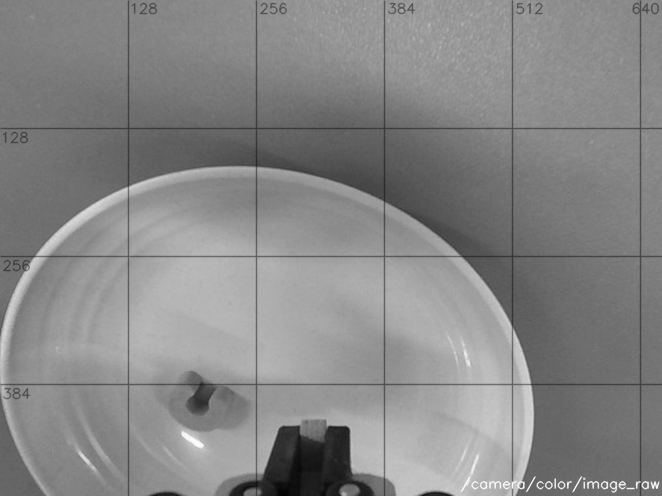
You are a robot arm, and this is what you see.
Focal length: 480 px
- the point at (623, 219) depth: 16.7 cm
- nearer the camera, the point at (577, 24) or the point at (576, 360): the point at (577, 24)
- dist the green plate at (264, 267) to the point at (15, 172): 9.9 cm
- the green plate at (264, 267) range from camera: 18.0 cm
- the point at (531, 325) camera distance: 18.3 cm
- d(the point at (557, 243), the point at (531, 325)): 3.4 cm
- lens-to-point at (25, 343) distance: 17.8 cm
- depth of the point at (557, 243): 17.2 cm
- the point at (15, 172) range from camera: 18.2 cm
